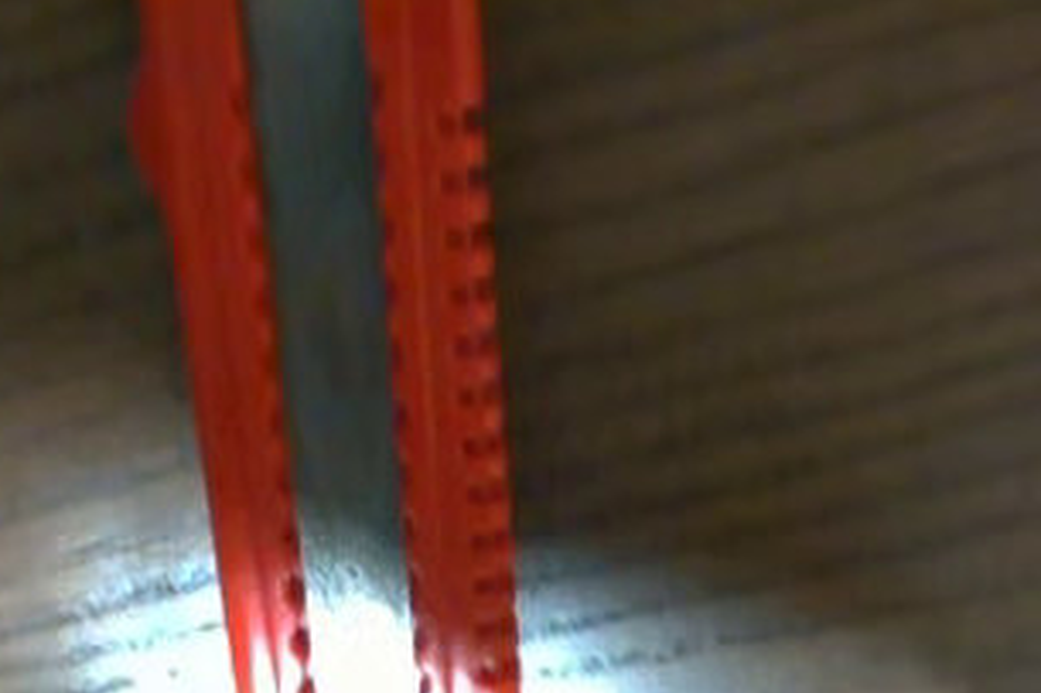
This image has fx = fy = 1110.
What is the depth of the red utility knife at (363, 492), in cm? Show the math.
Real span ≈ 2.5 cm
Endpoints: (208, 502), (505, 483)
Span in pixels = √((505 − 208)² + (502 − 483)²) = 298 px
Distance = focal length × real span ÷ span in pixels = 1110 × 2.5 ÷ 298 = 9.3 cm
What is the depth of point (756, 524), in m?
0.10
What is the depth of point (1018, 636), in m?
0.10
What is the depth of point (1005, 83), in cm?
8.6
